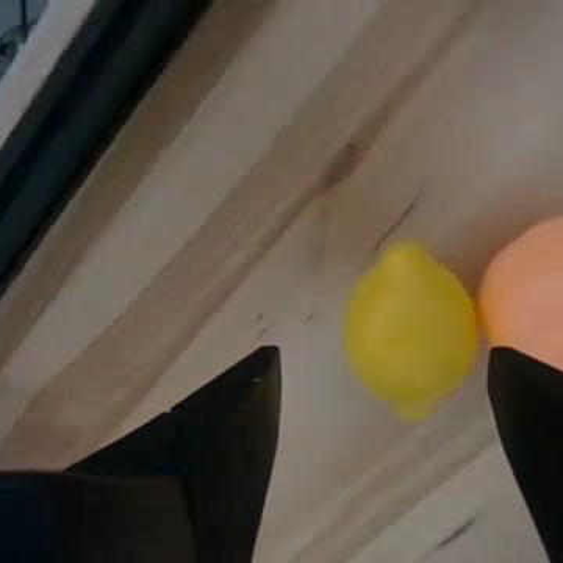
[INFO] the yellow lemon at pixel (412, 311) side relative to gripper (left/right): right
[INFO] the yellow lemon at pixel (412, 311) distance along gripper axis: 1.5in
